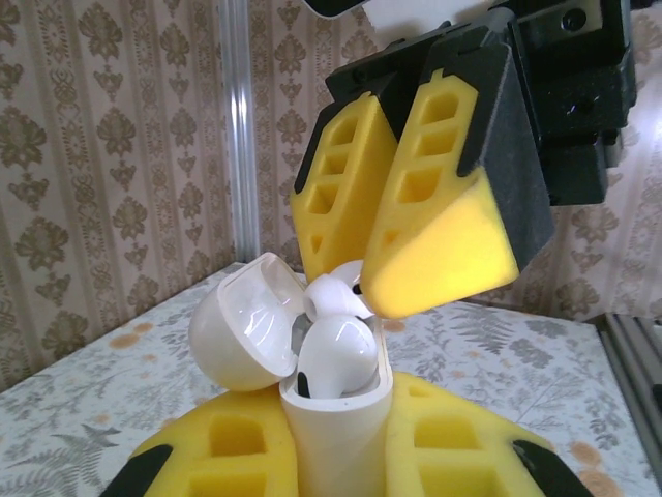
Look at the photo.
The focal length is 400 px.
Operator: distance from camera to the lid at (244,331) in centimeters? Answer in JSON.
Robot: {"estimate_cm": 6.8}
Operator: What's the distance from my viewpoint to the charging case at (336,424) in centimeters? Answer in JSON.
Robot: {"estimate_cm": 6.5}
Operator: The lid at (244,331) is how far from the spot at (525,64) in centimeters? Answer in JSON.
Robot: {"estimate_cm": 11.0}
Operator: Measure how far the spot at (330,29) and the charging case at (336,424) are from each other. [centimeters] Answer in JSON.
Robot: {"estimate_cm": 79.6}
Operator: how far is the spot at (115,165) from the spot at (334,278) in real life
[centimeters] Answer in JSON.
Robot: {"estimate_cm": 63.5}
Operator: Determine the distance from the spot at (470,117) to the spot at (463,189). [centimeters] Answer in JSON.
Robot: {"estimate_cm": 2.0}
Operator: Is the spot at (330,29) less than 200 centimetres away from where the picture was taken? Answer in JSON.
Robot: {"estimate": true}
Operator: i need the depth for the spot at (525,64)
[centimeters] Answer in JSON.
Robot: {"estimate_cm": 11.7}
